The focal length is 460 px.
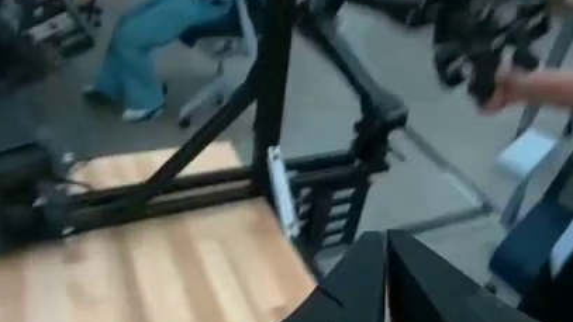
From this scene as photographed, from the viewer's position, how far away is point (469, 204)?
204.6 centimetres

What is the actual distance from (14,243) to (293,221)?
15.92 inches

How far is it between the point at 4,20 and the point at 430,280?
433mm

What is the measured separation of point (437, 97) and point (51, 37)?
112.85 inches

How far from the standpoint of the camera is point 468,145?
250.6 centimetres

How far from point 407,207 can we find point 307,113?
83.3cm

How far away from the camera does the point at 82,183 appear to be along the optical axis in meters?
0.810

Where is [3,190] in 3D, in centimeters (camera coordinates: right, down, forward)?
(-35.3, 3.8, 61.4)

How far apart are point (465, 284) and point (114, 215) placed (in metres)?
0.747

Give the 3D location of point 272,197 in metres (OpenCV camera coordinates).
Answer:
(-0.023, 0.066, 0.827)

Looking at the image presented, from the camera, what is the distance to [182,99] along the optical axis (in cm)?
240.9

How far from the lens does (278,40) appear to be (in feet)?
2.161

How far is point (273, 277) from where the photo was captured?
693 mm

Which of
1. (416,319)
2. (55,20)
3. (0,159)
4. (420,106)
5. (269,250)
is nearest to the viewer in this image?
(416,319)

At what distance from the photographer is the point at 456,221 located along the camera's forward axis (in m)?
1.943

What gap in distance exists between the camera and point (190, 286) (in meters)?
0.668

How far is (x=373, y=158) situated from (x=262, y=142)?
26.8 cm

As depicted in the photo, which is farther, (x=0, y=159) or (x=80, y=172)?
(x=80, y=172)

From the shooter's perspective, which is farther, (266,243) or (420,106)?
(420,106)

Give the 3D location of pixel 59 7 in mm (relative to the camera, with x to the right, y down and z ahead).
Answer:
(-191, -130, 414)

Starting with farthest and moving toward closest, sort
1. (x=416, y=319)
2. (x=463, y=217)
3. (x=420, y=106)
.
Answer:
(x=420, y=106) > (x=463, y=217) > (x=416, y=319)

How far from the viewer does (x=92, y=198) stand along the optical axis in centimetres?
76.8

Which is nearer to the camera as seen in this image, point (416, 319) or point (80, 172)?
point (416, 319)
